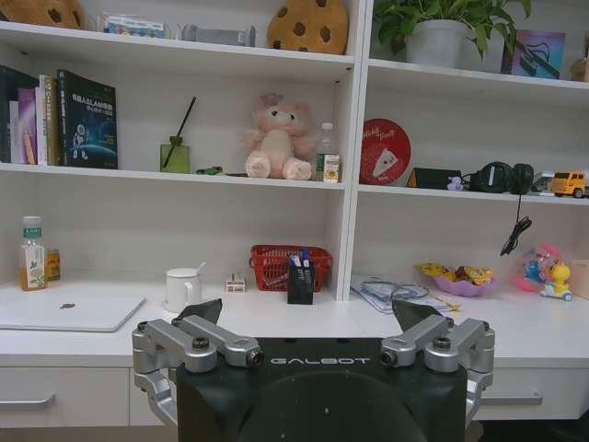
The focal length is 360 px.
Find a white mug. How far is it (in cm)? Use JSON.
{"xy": [181, 290], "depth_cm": 88.4}
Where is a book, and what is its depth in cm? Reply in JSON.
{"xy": [86, 121], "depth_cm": 103.5}
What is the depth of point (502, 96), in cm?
120.1
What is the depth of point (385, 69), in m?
1.01
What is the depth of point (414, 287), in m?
1.15
